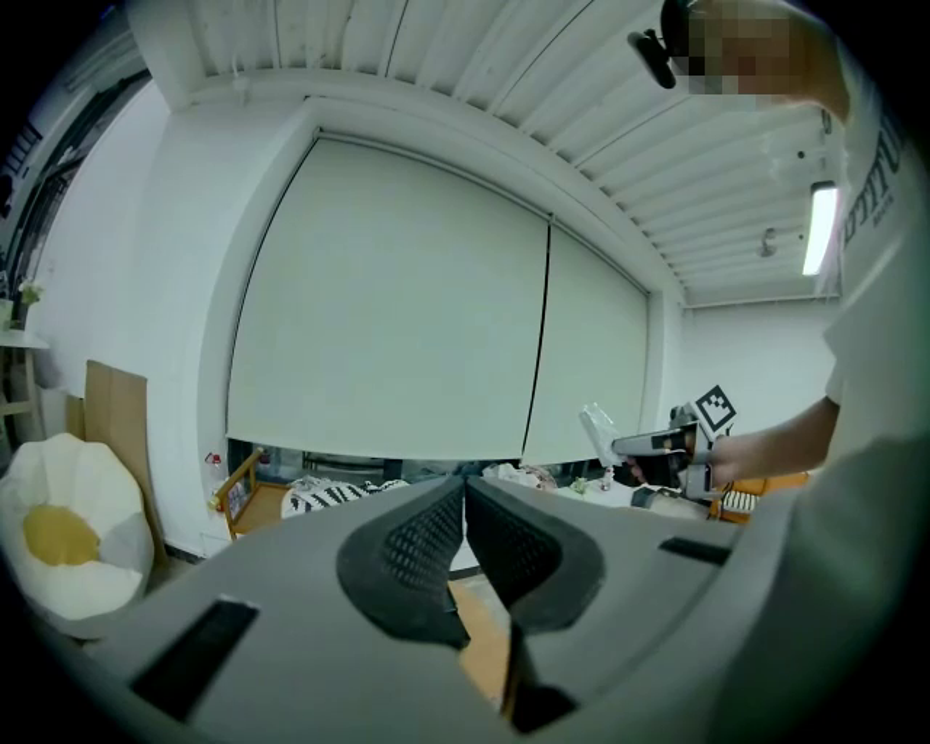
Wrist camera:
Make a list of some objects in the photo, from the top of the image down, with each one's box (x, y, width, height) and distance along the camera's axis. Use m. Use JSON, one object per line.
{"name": "white roller blind", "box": [228, 141, 318, 318], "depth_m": 1.103}
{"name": "white roller blind", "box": [523, 228, 124, 236], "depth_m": 1.798}
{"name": "black and white blanket", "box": [282, 475, 126, 44], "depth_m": 0.644}

